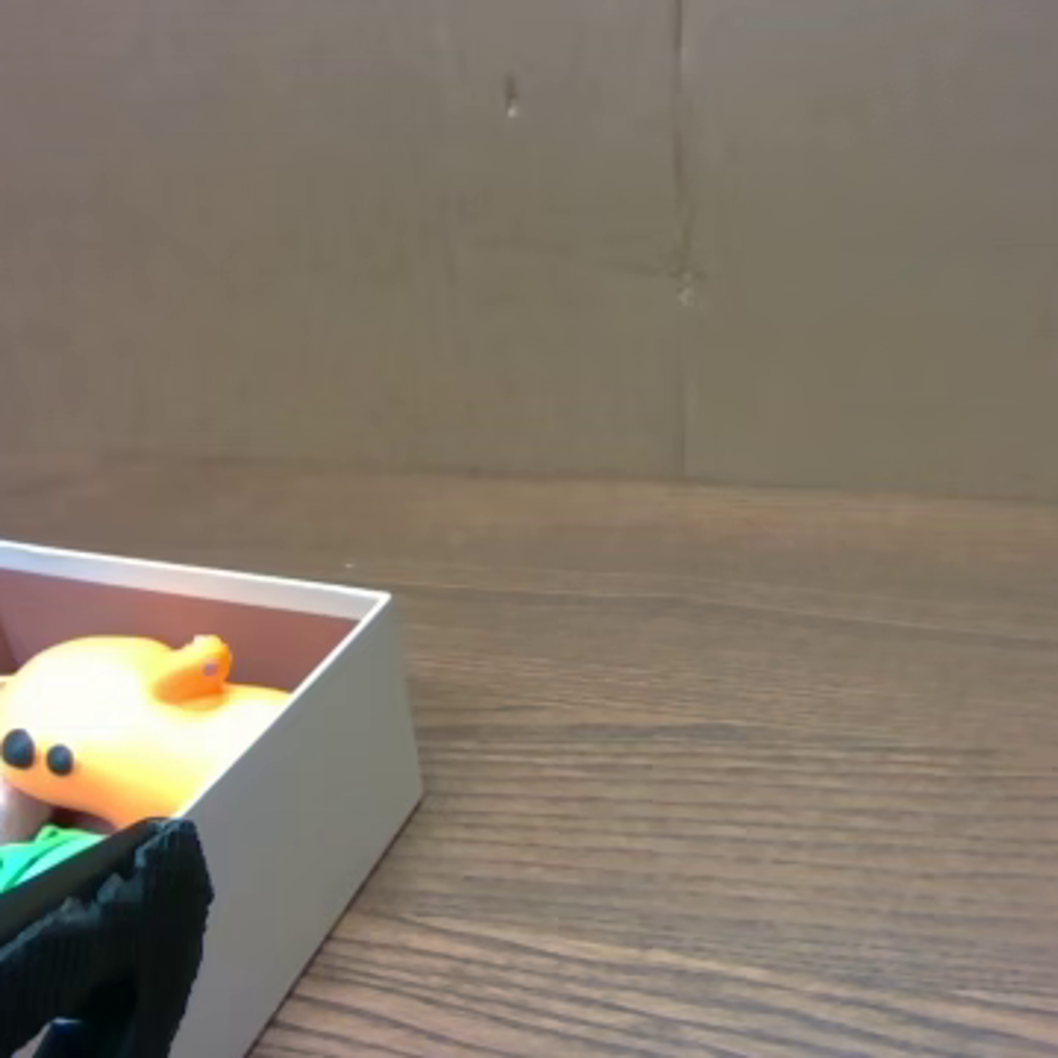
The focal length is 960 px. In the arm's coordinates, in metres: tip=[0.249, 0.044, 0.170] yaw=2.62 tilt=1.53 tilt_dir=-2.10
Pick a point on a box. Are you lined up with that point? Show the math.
Box: pixel (304, 809)
Where the gripper would land, going straight down: below the image
Offset right in the image: about -0.105 m
Offset up in the image: about 0.149 m
Image right, in the arm's axes = (cos(yaw), sin(yaw)) = (cos(2.62), sin(2.62)) = (-0.867, 0.498)
Image up, in the arm's axes = (-sin(yaw), cos(yaw)) = (-0.498, -0.867)
Move = offset right * image right + offset up * image up = -0.105 * (-0.867, 0.498) + 0.149 * (-0.498, -0.867) = (0.017, -0.181) m
New position = tip + move = (0.249, 0.044) + (0.017, -0.181) = (0.266, -0.137) m
Distance to move = sqrt(0.017^2 + (-0.181)^2) = 0.182 m
Lined up (within 0.02 m)? 0.182 >= 0.02, so no
